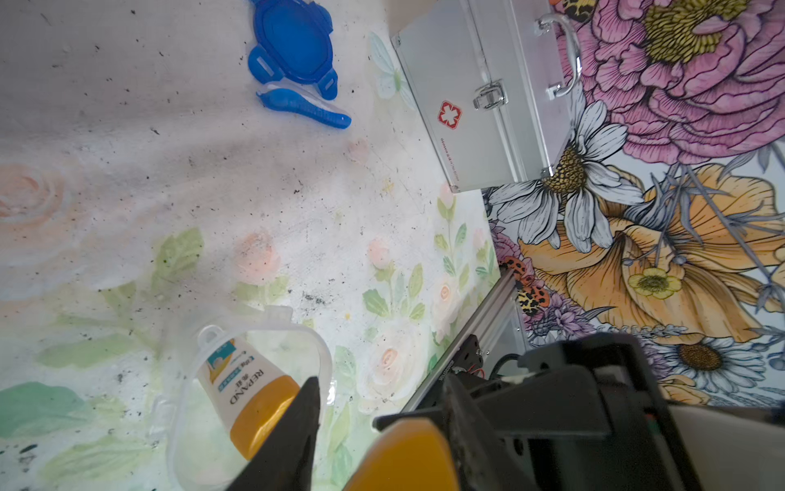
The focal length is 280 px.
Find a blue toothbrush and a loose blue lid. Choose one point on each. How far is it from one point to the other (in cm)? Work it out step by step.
Blue toothbrush: at (306, 109), depth ~ 29.9 cm
Loose blue lid: at (292, 38), depth ~ 29.8 cm
Gap across the image ~ 7.3 cm
Depth gap = 29.9 - 29.8 = 0.1 cm
Straight-line distance = sqrt(gap across the image**2 + depth gap**2) = sqrt(7.3**2 + 0.1**2) = 7.3 cm
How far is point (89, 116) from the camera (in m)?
0.197
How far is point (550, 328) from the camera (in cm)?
66.2
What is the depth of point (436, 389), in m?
0.439
